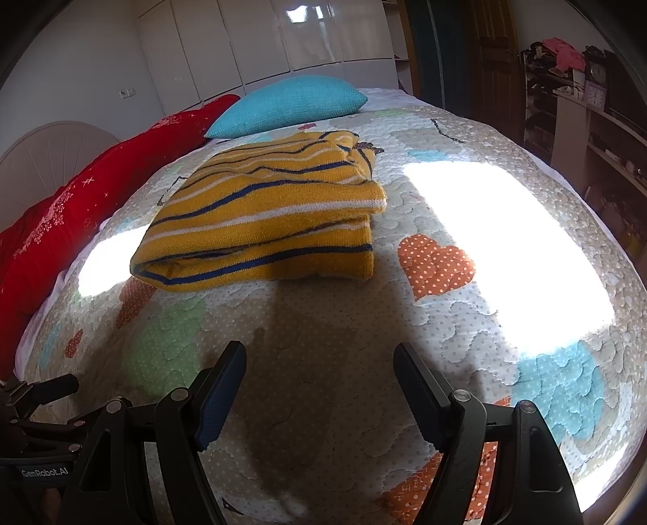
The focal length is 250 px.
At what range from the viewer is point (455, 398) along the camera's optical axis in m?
0.067

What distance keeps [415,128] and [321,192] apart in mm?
352

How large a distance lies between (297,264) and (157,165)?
0.769 meters

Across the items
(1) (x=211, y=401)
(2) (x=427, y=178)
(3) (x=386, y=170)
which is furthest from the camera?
(3) (x=386, y=170)

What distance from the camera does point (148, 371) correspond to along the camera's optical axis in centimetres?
14.6

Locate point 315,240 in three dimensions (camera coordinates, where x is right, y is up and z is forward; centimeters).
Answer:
(-0.3, 2.4, 15.8)

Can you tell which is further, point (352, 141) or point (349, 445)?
point (352, 141)

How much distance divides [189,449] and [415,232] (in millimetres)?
197

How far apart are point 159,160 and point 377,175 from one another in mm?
729

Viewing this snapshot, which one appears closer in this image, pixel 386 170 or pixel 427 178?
pixel 427 178

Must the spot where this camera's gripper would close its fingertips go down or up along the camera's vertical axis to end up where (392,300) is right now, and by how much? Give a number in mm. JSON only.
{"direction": "up", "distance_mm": 23}

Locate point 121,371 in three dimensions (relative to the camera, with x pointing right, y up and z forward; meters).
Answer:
(-0.168, -0.078, 0.150)

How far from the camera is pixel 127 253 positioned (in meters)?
0.302

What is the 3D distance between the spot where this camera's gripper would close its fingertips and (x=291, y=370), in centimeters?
2.3

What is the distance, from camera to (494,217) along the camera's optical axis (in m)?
0.178

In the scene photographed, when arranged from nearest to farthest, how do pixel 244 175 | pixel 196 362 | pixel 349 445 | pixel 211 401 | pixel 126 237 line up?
pixel 211 401 < pixel 349 445 < pixel 196 362 < pixel 244 175 < pixel 126 237

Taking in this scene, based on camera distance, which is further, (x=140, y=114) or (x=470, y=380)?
(x=140, y=114)

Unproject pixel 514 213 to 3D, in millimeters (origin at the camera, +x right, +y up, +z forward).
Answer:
(186, 63, 177)

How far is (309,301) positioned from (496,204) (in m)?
0.202

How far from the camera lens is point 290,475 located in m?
0.095

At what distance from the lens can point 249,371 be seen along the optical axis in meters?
0.137

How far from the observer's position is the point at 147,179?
23.36 inches

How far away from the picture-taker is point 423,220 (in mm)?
194

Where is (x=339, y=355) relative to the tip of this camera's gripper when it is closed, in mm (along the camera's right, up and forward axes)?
(10, -6, 4)

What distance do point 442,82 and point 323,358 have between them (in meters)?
3.350

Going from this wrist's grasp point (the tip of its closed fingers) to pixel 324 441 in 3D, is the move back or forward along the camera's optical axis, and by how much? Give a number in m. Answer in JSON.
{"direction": "back", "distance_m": 0.025}

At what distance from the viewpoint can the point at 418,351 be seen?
12.4 centimetres
